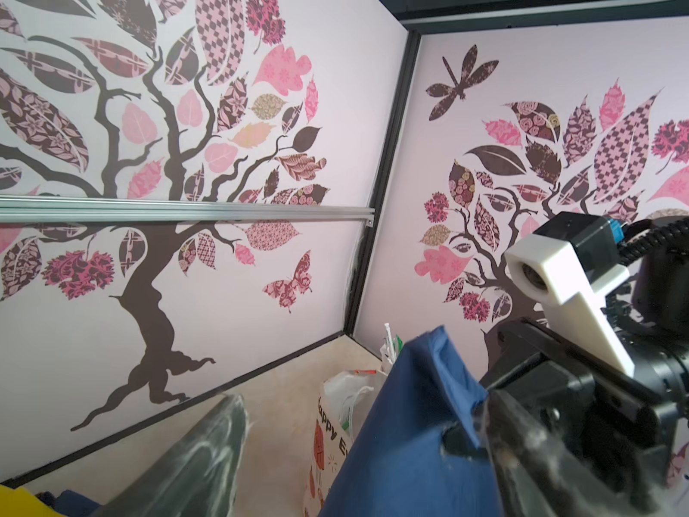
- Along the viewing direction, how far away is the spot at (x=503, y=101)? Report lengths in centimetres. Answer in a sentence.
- Looking through the camera, the spot at (x=503, y=101) is about 70.0cm away.
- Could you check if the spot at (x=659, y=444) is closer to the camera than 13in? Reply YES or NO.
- YES
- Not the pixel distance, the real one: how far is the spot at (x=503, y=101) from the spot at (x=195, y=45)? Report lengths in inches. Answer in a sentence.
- A string stretched from the spot at (x=503, y=101) to the spot at (x=195, y=45) would measure 27.2in.
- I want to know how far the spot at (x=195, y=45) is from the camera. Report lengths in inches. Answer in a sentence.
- The range from the camera to the spot at (x=195, y=45) is 19.3in.
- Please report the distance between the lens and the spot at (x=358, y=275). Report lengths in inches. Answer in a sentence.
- The camera is separated from the spot at (x=358, y=275) by 41.4in.
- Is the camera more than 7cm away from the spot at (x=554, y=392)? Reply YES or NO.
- YES
